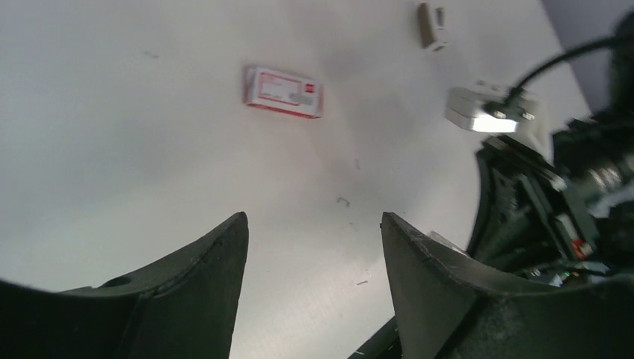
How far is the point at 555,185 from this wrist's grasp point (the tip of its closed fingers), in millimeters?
170

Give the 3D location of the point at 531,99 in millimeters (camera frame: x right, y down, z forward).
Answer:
(138, -54, 208)

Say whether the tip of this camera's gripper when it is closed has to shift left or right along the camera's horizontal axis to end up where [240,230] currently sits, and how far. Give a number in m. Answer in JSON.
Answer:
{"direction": "left", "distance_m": 0.030}

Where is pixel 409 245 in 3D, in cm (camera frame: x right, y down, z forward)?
(2.9, 2.1, 10.5)

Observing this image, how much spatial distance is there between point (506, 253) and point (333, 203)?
0.17 metres

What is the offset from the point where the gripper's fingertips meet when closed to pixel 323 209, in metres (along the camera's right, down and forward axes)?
(0.006, 0.011, 0.192)

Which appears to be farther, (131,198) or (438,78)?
(438,78)

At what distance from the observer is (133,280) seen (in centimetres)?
7.3

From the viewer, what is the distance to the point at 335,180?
13.84 inches

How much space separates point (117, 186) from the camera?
267mm

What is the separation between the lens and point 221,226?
0.12 m

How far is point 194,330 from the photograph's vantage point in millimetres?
83

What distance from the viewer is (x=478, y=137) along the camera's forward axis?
1.494 ft

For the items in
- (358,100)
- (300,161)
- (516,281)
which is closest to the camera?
(516,281)

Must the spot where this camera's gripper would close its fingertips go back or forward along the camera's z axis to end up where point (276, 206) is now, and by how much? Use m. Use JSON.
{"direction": "forward", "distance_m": 0.171}

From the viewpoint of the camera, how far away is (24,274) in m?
0.23

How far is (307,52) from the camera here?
360mm

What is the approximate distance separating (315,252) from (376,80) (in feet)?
0.72

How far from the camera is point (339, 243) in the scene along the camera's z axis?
343mm

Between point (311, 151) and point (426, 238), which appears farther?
point (311, 151)

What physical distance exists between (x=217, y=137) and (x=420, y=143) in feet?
0.81

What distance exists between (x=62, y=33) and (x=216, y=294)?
294 millimetres

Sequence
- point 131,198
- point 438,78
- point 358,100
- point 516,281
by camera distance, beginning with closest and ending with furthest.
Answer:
point 516,281 → point 131,198 → point 358,100 → point 438,78

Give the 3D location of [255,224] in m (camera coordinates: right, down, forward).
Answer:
(-0.062, 0.040, 0.310)

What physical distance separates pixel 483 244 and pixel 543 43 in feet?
1.58

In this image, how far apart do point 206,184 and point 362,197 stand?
0.17m

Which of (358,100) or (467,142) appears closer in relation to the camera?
(358,100)
